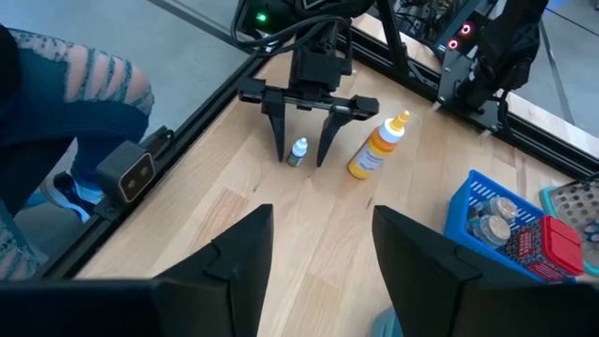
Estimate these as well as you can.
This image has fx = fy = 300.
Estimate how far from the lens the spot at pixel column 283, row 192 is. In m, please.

Approximately 0.377 meters.

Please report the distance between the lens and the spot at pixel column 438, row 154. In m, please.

Its depth is about 0.501 meters.

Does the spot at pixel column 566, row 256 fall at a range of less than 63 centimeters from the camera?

yes

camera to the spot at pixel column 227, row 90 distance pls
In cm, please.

I'd estimate 44.1 centimeters.

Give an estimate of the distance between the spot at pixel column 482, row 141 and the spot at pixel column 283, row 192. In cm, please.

I get 40.8 centimeters.

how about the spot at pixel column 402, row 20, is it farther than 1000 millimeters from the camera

yes

